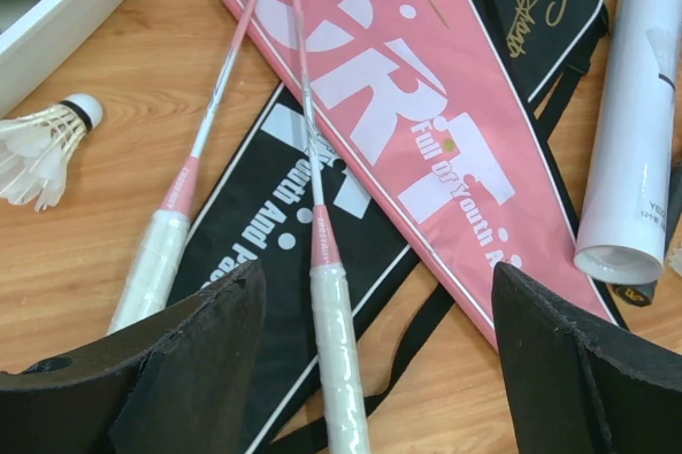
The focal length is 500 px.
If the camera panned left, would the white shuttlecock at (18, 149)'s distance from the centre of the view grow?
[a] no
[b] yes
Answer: [a]
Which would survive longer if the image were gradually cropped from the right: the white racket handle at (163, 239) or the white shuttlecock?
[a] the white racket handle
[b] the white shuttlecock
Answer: [b]
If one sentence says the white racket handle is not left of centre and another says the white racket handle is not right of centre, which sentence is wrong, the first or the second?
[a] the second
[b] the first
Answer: [b]
